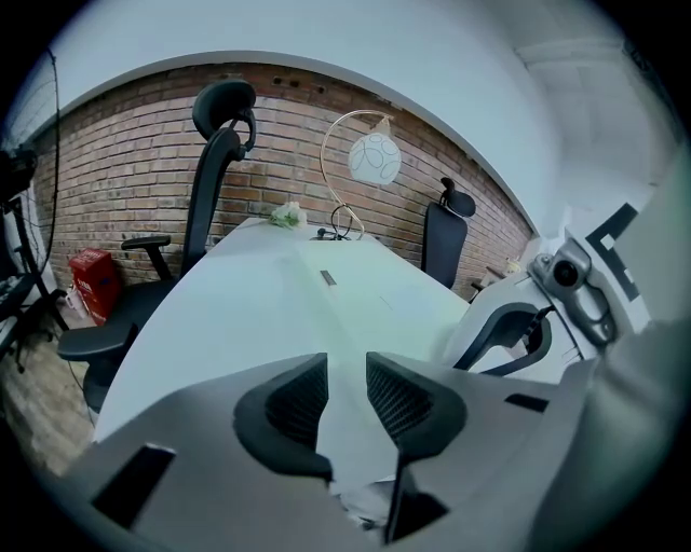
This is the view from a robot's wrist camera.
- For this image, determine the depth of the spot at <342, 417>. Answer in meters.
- about 0.118 m
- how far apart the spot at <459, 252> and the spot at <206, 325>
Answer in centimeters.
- about 119.1 cm
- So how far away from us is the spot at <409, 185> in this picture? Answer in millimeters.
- about 800 mm
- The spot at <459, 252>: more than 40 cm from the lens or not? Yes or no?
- yes
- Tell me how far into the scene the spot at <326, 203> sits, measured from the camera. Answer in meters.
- about 0.742 m
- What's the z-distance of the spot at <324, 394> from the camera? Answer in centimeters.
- about 9.4 cm
